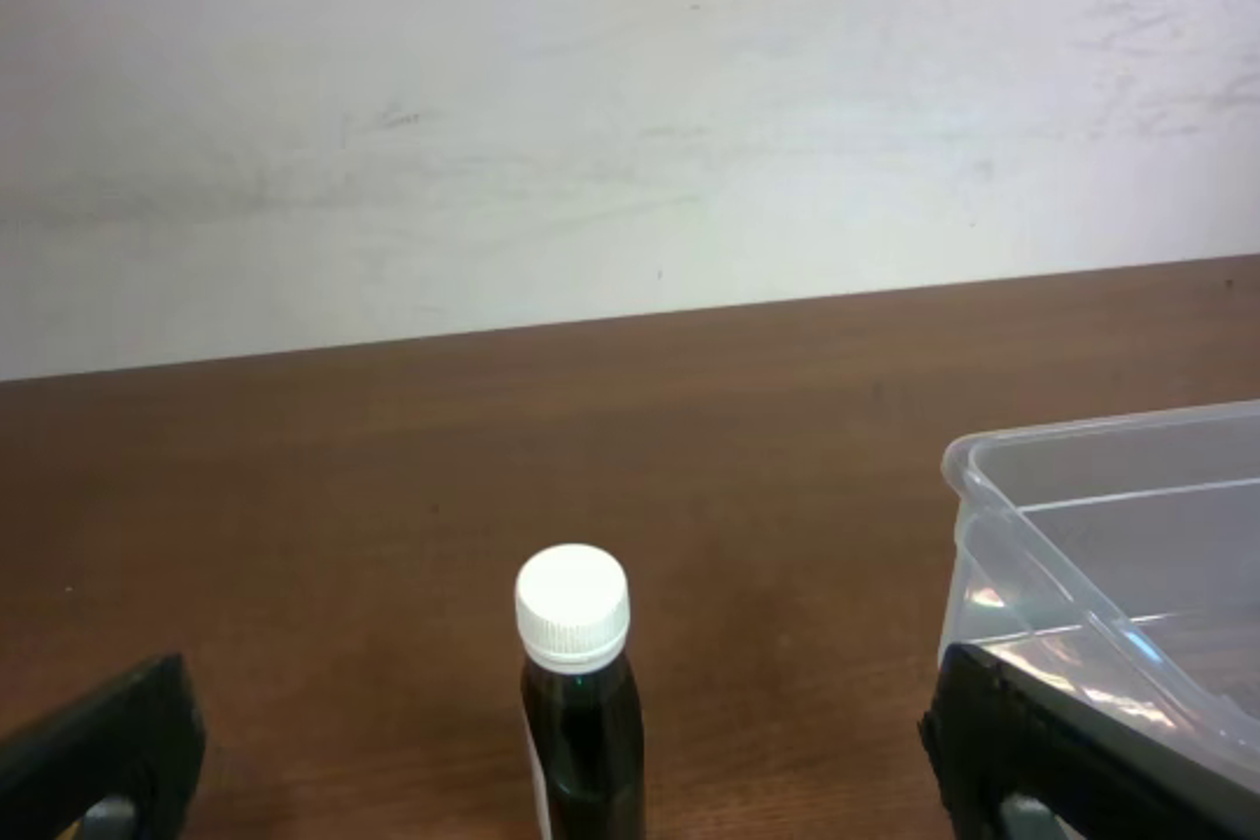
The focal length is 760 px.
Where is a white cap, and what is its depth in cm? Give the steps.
Pixel: (572, 607)
Opposite edges: (572, 544), (572, 673)
Apparent size = 673 − 544 = 129 px
Actual size ≈ 3.4 cm
Distance = focal length × actual size / apparent size = 760 × 3.4 / 129 = 20.0 cm
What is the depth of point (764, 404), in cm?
49.6
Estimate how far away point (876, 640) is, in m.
0.318
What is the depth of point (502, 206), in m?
0.581
